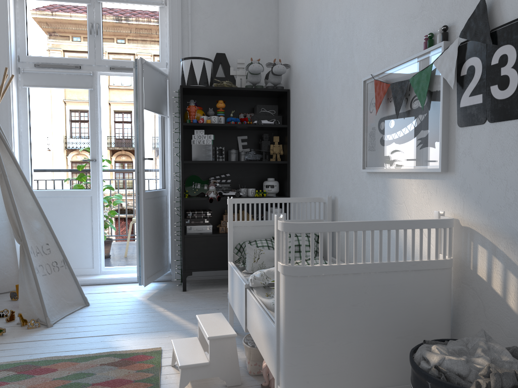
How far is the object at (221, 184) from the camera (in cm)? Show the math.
Edge pixels: (223, 174), (227, 195)
Physical size ≈ 19.0 cm
Apparent size = √((227 - 223)² + (195 - 174)²) = 21 px
Focal length ≈ 450 px
Distance from the camera = focal length × physical size / apparent size = 450 × 19.0 / 21 = 407.1 cm
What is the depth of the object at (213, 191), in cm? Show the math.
Edge pixels: (211, 180), (217, 201)
Physical size ≈ 17.9 cm
Apparent size = √((217 - 211)² + (201 - 180)²) = 22 px
Distance from the camera = focal length × physical size / apparent size = 450 × 17.9 / 22 = 366.1 cm
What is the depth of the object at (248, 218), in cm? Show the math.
Edge pixels: (221, 220), (253, 220)
Physical size ≈ 29.1 cm
Apparent size = 253 - 221 = 32 px
Distance from the camera = focal length × physical size / apparent size = 450 × 29.1 / 32 = 409.2 cm
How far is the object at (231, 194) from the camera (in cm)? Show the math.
Edge pixels: (217, 193), (245, 194)
Physical size ≈ 24.5 cm
Apparent size = √((245 - 217)² + (194 - 193)²) = 28 px
Distance from the camera = focal length × physical size / apparent size = 450 × 24.5 / 28 = 393.8 cm
